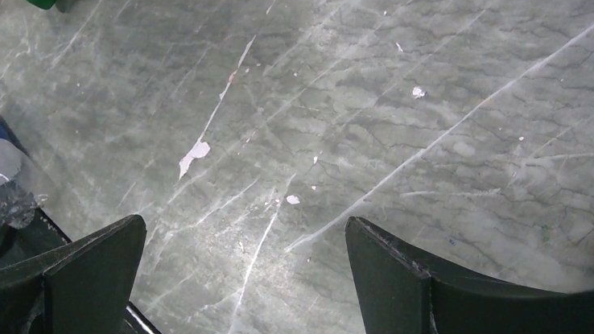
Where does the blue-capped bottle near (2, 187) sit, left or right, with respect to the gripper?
Left.
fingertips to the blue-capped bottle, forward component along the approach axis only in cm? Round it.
10 centimetres.
